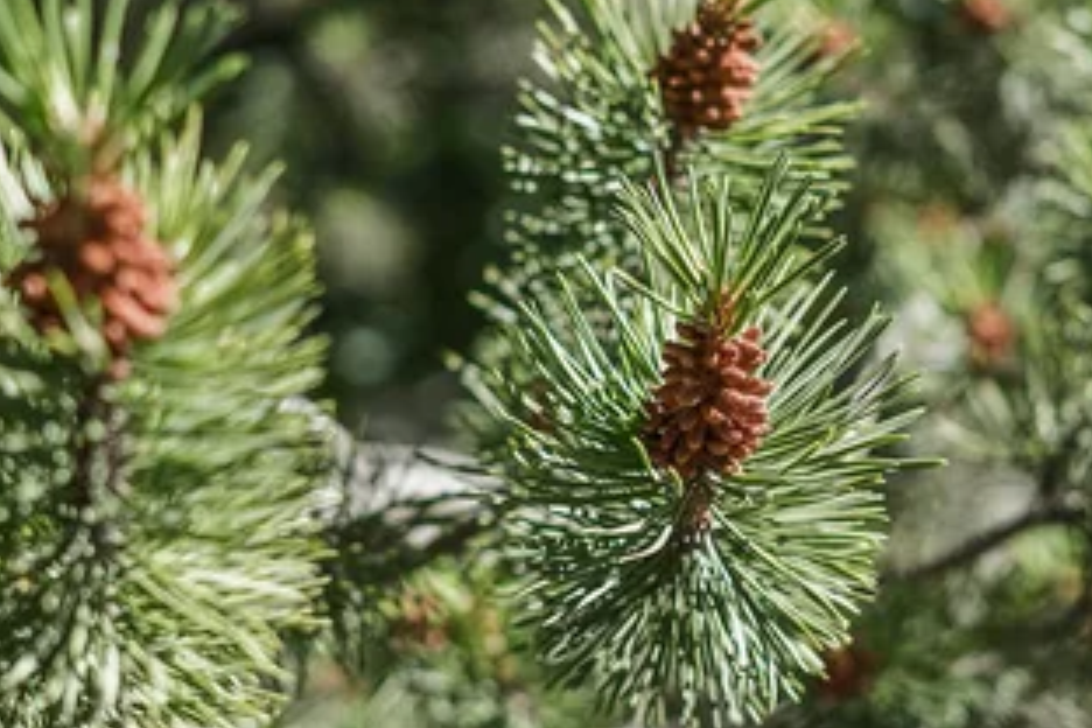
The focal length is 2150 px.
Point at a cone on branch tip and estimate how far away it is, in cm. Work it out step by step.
Pixel: (99, 267)
Edges: (61, 197), (145, 341)
Size in pixels = √((145 - 61)² + (341 - 197)²) = 167 px
True size ≈ 2.6 cm
Distance from the camera = focal length · true size / size in pixels = 2150 · 2.6 / 167 = 33.5 cm
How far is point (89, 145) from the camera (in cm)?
33.2
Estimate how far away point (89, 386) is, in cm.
34.7
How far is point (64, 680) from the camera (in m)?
0.363
